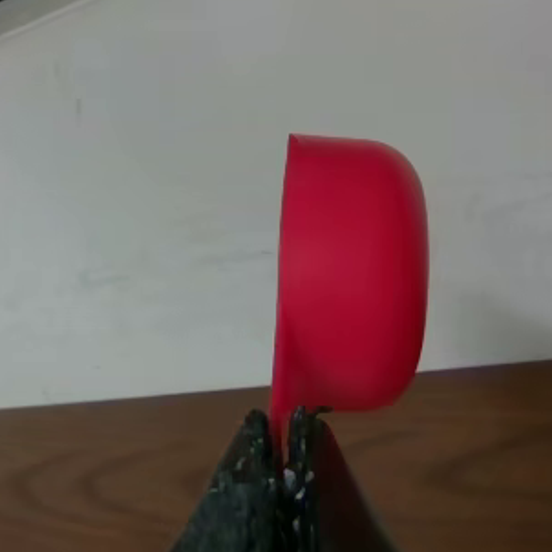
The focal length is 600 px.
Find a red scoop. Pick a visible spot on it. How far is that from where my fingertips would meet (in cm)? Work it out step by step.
Where the fingertips would meet: at (268, 481), depth ≈ 9.5 cm
Red scoop: at (355, 264), depth ≈ 9.4 cm
Forward = object depth - fingertip depth = 9.4 - 9.5 = -0.1 cm
Right of the fingertips ≈ 1.4 cm
Down from the fingertips ≈ -3.5 cm
Total distance = sqrt(forward^2 + right^2 + down^2) = sqrt((-0.1)^2 + 1.4^2 + (-3.5)^2) = 3.8 cm
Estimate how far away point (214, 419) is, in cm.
55.0
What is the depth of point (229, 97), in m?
0.425
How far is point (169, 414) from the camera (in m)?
0.582
